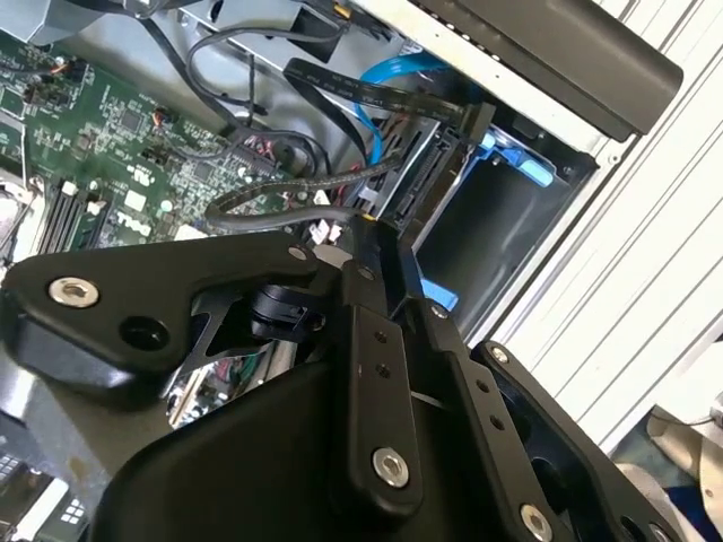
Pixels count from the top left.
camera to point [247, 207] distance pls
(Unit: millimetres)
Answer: 340 millimetres
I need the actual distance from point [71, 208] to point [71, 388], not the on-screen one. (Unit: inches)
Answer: 12.2 inches
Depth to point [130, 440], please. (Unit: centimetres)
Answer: 6.4 centimetres
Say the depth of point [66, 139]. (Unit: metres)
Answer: 0.322 metres
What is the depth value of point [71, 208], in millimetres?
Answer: 321 millimetres
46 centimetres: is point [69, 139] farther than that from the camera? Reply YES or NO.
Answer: NO
